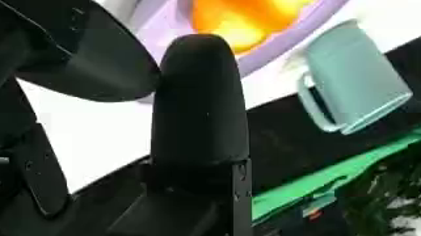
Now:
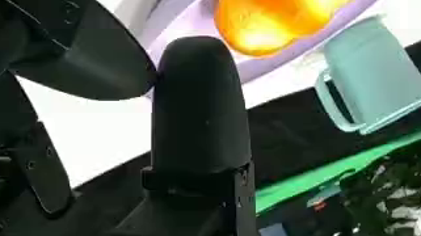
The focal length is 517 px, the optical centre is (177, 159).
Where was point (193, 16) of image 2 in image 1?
[172, 15]
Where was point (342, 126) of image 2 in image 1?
[324, 127]
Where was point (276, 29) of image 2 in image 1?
[246, 27]
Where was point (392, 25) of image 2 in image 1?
[369, 29]
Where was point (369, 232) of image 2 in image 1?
out of view
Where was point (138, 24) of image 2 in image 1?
hidden
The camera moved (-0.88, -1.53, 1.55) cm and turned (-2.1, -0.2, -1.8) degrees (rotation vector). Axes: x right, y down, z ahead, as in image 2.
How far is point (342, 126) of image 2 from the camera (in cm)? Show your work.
In image 1: (324, 127)
Lens distortion: small
With the camera's turn undone = (324, 127) rotated by (2.1, 0.2, 1.8) degrees = (328, 113)
Parallax in x = 328 − 342 = -14 px
Pixels from centre = 328 − 177 = 151 px
Depth = (focal length × move right − pixels from centre × move ahead) / parallax = (517 × (-0.88) − 151 × 1.55) / (-14) = (-454.96 − 234.05) / (-14) = -689.01 / (-14) = 49.2 cm
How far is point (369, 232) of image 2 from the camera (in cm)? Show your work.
In image 1: out of view, so can't triangulate
Depth ≈ 406.5 cm
